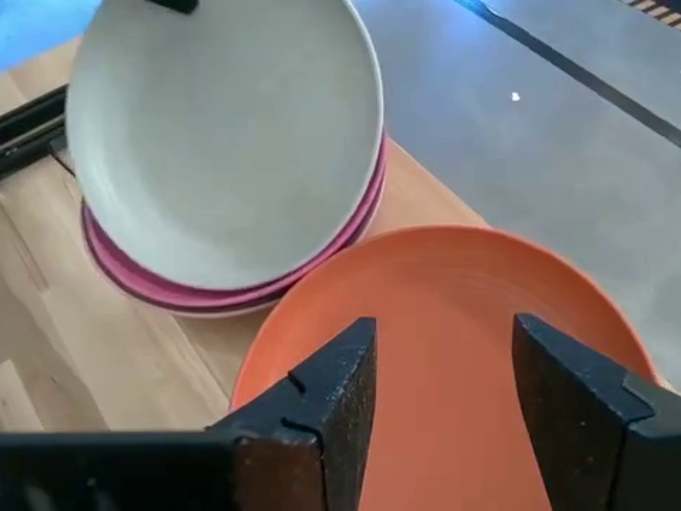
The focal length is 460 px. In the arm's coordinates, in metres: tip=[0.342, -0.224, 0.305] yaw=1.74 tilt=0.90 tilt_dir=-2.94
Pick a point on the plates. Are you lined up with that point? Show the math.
Plates: at (223, 142)
Going straight down, the gripper lands at: (433, 436)
Gap right in the picture ≈ -0.137 m
Gap up in the picture ≈ 0.186 m
Picture right, in the arm's axes = (cos(yaw), sin(yaw)) = (cos(1.74), sin(1.74)) = (-0.168, 0.986)
Picture up, in the arm's axes = (-sin(yaw), cos(yaw)) = (-0.986, -0.168)
Move = gap right * picture right + gap up * picture up = -0.137 * (-0.168, 0.986) + 0.186 * (-0.986, -0.168) = (-0.160, -0.166) m
New position = tip + move = (0.342, -0.224) + (-0.160, -0.166) = (0.182, -0.390) m
Length of the move = sqrt((-0.160)^2 + (-0.166)^2) = 0.231 m
Lined up (within 0.02 m)? 0.231 >= 0.02, so no
